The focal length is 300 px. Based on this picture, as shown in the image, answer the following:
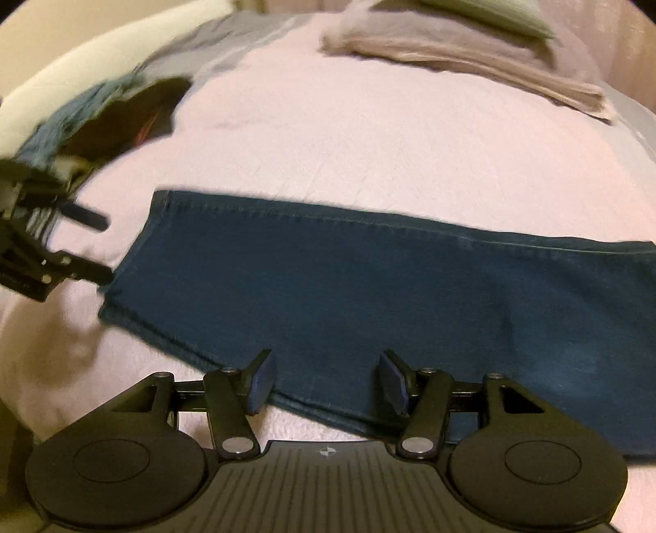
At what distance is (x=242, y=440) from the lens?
2.37 inches

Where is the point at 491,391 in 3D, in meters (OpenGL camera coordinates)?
(0.046, -0.029, -0.076)

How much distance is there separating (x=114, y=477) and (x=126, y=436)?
0.013 metres

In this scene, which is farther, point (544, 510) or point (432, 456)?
point (432, 456)

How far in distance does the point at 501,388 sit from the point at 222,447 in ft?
0.251

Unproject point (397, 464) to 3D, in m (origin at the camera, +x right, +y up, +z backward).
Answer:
(0.014, -0.035, -0.053)

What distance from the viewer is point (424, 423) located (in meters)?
0.066

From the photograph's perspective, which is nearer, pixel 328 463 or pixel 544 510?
pixel 544 510

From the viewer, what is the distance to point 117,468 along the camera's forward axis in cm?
4.3

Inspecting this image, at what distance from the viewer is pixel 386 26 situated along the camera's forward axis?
0.539m

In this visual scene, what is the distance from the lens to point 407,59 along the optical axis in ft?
1.914

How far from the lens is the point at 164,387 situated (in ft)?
0.259

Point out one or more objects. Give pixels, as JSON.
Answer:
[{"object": "pants", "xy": [369, 295]}, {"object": "bed", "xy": [369, 143]}]

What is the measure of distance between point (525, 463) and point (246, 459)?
0.058m

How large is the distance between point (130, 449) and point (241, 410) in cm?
3.1

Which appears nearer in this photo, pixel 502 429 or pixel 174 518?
pixel 174 518

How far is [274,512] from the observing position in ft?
0.136

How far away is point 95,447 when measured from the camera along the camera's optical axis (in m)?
0.047
